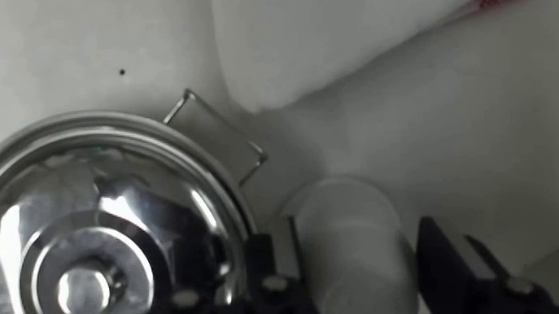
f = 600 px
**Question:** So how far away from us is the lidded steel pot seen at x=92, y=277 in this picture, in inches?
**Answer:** 7 in

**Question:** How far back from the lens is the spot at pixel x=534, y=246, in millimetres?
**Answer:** 220 mm

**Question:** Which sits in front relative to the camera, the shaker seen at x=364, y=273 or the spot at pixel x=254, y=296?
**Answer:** the spot at pixel x=254, y=296

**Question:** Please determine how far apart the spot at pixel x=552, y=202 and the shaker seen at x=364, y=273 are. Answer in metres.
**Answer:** 0.10 m

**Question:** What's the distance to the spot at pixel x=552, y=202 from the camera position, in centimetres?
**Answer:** 22 cm

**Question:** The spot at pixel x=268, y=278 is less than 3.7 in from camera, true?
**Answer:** no

